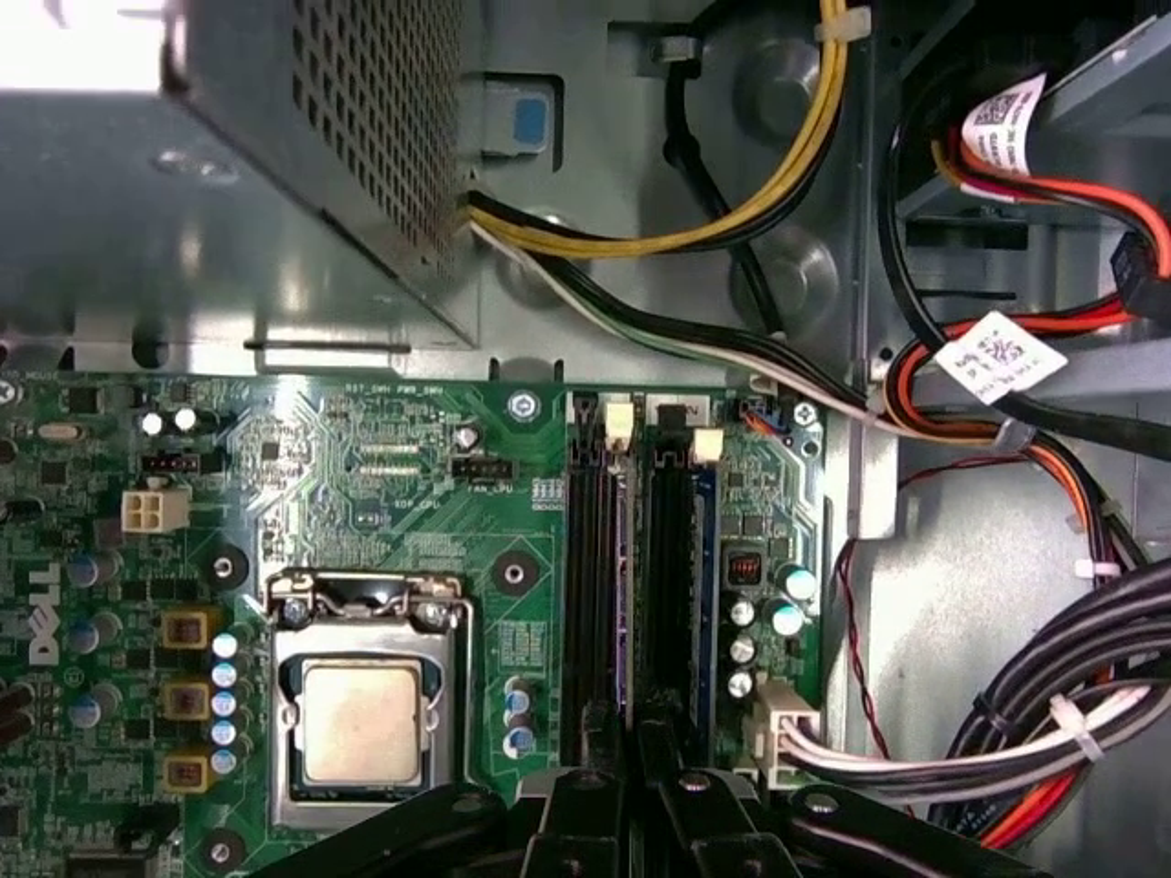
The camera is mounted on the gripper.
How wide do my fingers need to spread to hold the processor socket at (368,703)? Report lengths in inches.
Best guess: 1.2 inches.
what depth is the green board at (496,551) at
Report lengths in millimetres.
Looks like 190 millimetres.
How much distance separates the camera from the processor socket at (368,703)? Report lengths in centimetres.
Somewhere near 18.4 centimetres.
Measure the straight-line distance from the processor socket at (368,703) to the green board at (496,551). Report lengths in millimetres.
50 millimetres or so.
